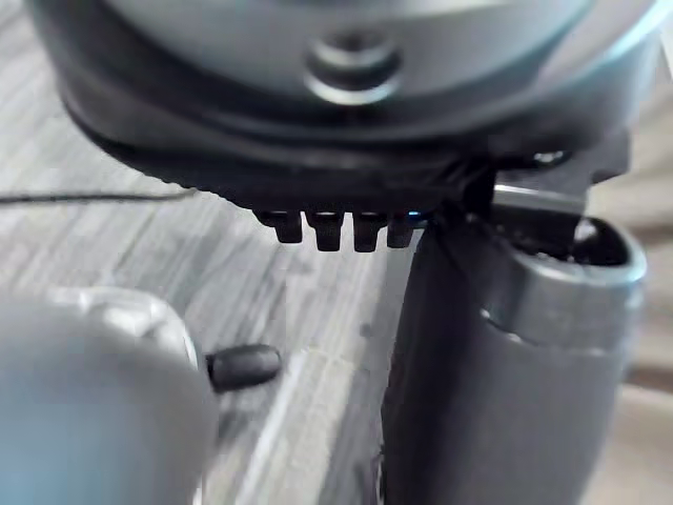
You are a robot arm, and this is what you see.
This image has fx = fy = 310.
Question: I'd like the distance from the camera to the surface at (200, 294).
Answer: about 58.3 centimetres

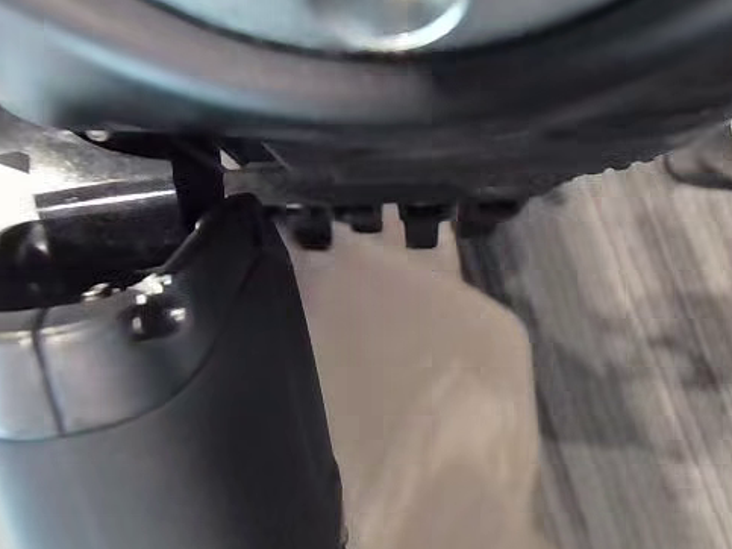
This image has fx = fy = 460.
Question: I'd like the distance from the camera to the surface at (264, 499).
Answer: about 6.5 centimetres

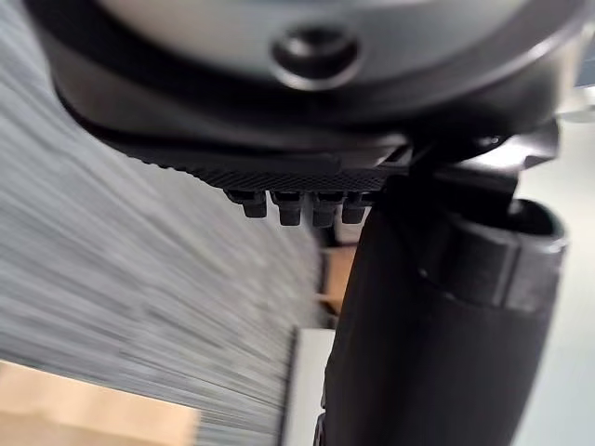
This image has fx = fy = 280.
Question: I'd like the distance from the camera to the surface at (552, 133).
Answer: about 5.2 centimetres

